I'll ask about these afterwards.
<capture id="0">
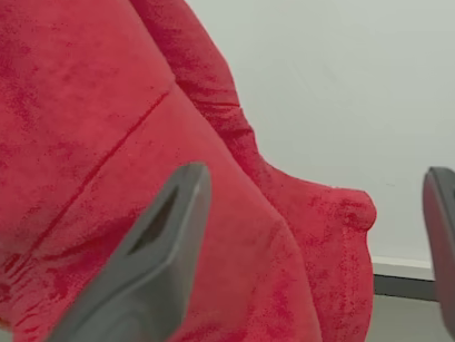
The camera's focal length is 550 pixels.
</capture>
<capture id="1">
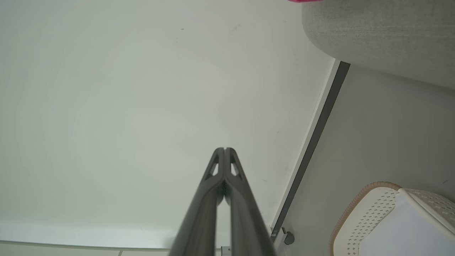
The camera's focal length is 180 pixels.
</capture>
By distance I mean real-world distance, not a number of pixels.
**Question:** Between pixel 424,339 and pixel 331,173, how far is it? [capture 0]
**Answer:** I'd say 10.8 in.

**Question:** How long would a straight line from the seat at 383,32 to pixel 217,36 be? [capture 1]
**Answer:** Roughly 18.5 in.

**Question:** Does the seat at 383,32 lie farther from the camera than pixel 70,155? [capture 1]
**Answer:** nope

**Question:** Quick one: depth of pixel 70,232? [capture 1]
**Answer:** Maybe 39.6 in.

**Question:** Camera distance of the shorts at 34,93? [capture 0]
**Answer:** 5.9 in or so.

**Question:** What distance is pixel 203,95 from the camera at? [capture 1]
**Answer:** 25.1 in.

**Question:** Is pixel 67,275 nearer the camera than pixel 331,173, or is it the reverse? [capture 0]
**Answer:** The closer one is pixel 67,275.

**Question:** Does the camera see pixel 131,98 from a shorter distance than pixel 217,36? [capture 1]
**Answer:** nope

